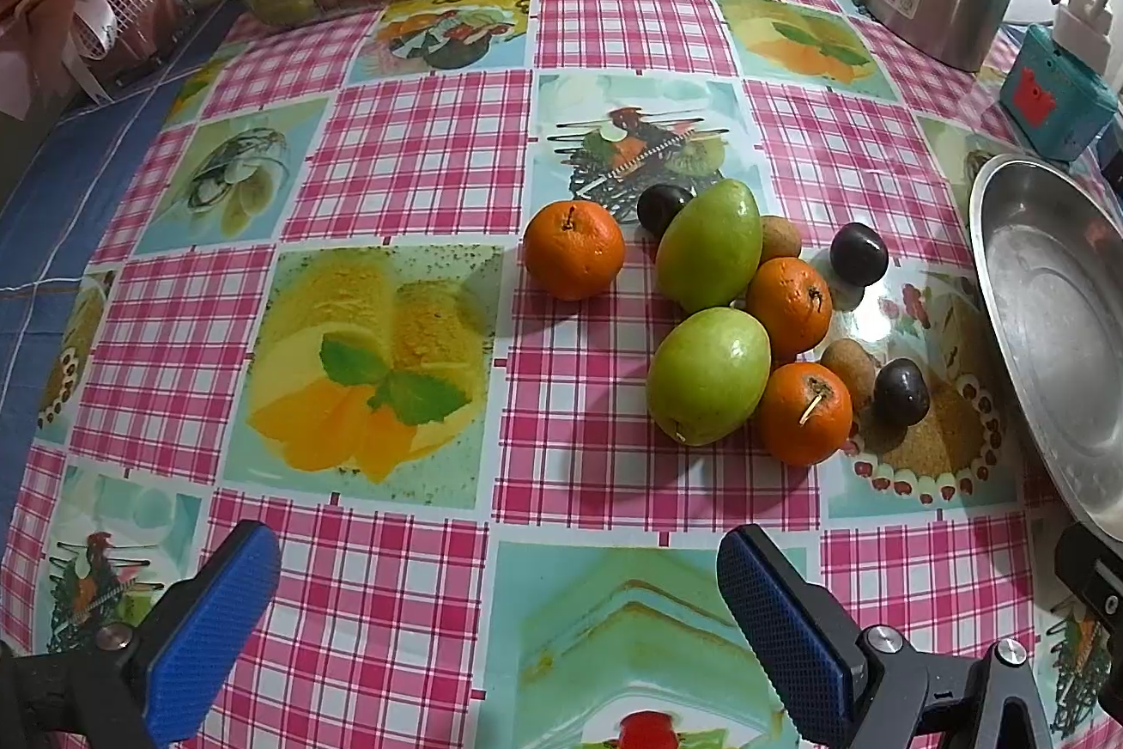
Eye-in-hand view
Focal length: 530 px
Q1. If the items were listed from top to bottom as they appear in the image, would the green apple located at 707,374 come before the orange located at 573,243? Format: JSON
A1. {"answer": "no"}

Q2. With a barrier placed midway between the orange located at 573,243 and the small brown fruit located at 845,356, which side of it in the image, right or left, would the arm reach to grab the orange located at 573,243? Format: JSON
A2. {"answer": "left"}

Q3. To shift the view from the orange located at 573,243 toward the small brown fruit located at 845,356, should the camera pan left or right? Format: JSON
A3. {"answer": "right"}

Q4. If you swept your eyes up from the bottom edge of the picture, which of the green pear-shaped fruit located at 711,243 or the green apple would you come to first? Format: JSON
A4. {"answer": "the green apple"}

